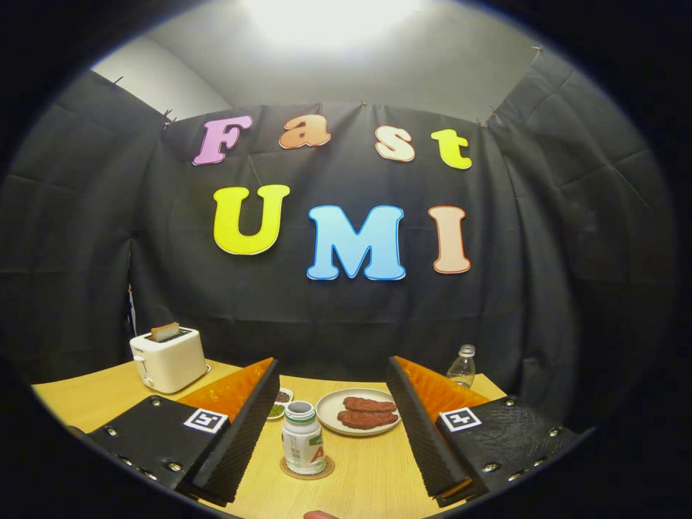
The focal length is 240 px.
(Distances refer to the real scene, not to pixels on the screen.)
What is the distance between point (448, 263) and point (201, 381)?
3.056 ft

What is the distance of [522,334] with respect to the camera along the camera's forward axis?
2.167ft

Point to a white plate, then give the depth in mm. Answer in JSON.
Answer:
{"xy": [331, 414], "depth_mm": 417}

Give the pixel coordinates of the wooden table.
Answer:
[367, 476]

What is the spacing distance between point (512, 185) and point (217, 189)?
1.223 meters

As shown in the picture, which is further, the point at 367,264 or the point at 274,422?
the point at 367,264

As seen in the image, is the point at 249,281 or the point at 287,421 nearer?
the point at 287,421

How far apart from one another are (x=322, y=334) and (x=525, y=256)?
0.829 m

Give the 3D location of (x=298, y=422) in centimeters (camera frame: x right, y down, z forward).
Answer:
(-5.4, 21.8, 21.0)

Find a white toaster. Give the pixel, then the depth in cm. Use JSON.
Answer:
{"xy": [169, 357], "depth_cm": 41.0}

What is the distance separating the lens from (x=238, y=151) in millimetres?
847

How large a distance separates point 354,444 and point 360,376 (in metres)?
0.473

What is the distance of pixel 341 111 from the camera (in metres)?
0.871

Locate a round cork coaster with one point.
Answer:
(307, 473)

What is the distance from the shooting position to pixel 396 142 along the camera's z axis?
85.5 centimetres

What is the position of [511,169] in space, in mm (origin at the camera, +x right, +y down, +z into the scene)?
(707, -445, 754)

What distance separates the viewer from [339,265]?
2.634 feet

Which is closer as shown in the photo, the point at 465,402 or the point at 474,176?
the point at 465,402

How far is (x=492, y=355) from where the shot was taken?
716mm

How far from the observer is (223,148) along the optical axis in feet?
2.800

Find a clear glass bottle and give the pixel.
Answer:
[462,366]

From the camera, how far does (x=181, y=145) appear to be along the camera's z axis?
0.849 meters
